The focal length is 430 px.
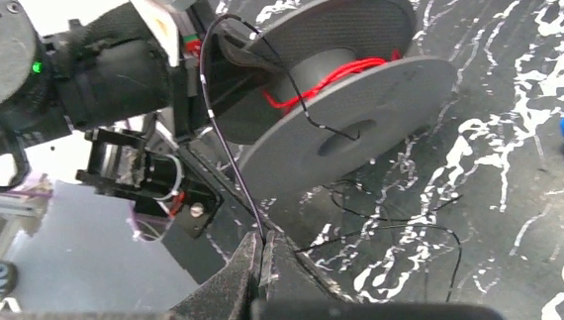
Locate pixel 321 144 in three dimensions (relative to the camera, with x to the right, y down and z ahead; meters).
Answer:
(0.030, -0.012, 0.331)

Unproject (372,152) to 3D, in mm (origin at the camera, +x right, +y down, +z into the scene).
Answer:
(84, -7, 399)

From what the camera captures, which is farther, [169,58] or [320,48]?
[320,48]

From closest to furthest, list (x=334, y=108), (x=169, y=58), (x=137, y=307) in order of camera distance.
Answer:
1. (x=169, y=58)
2. (x=334, y=108)
3. (x=137, y=307)

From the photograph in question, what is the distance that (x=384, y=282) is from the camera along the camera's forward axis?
1.367ft

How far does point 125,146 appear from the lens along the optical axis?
1.684 feet

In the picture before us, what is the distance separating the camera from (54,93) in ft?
0.74

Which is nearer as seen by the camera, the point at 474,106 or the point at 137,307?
the point at 474,106

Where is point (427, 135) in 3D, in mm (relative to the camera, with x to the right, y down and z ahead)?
(146, -24, 428)

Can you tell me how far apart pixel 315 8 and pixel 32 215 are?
751 millimetres

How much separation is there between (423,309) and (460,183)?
1.306 ft

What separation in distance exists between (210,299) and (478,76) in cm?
40.2

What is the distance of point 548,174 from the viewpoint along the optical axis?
360 mm

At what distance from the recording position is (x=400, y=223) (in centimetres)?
42.2

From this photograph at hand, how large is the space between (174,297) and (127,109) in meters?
0.39

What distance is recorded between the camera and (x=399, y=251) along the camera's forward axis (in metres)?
0.42

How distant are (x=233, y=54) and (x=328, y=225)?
25.1 centimetres

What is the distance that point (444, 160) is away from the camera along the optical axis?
0.41 metres

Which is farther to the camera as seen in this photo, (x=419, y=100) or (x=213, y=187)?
(x=213, y=187)

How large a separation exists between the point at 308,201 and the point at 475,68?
0.718ft

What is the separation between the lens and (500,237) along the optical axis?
0.37m

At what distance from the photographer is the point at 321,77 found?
33.3 centimetres

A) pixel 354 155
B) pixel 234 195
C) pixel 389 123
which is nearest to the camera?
pixel 389 123
